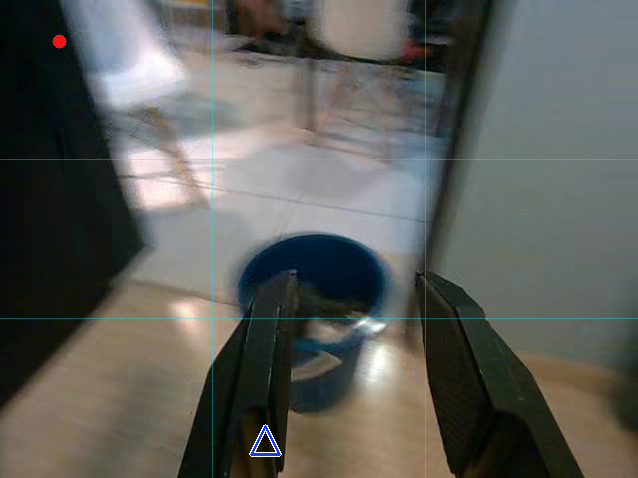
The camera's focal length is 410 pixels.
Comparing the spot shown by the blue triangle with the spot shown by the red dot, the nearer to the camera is the spot shown by the blue triangle.
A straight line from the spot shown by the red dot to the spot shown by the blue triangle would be 103.1 cm long.
